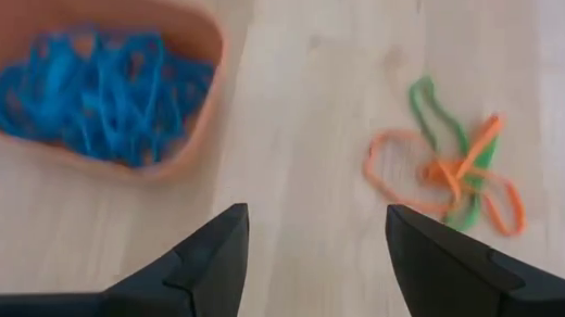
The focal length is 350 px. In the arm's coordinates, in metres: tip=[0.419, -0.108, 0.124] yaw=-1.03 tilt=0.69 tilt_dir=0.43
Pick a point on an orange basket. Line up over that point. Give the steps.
Orange basket: at (20, 0)
Where the gripper would land: (281, 248)
Offset right in the picture: about -0.170 m
Offset up in the picture: about 0.145 m
Picture right, in the arm's axes = (cos(yaw), sin(yaw)) = (cos(-1.03), sin(-1.03)) = (0.515, -0.857)
Picture up, in the arm's axes = (-sin(yaw), cos(yaw)) = (0.857, 0.515)
Move = offset right * picture right + offset up * picture up = -0.170 * (0.515, -0.857) + 0.145 * (0.857, 0.515) = (0.037, 0.220) m
Goal = tip + move = (0.419, -0.108) + (0.037, 0.220) = (0.456, 0.112) m
Length of the move = sqrt(0.037^2 + 0.220^2) = 0.223 m
Lined up before the move (within 0.02 m)? 0.223 >= 0.02, so no
